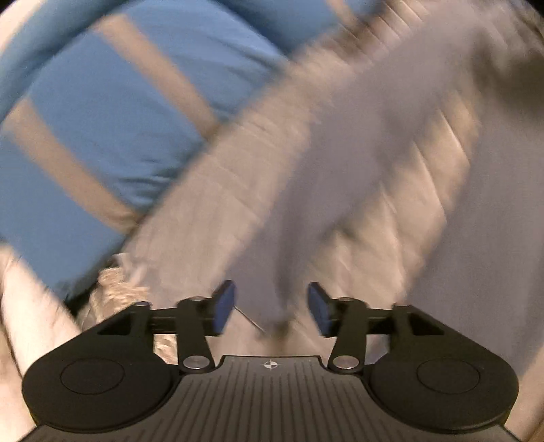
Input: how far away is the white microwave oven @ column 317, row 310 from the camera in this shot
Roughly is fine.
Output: The camera can't see the white microwave oven from here.
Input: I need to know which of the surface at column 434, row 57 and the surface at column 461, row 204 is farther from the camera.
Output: As for the surface at column 434, row 57 and the surface at column 461, row 204, the farther away is the surface at column 434, row 57.
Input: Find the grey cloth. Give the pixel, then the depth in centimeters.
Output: column 357, row 143, 27 centimeters
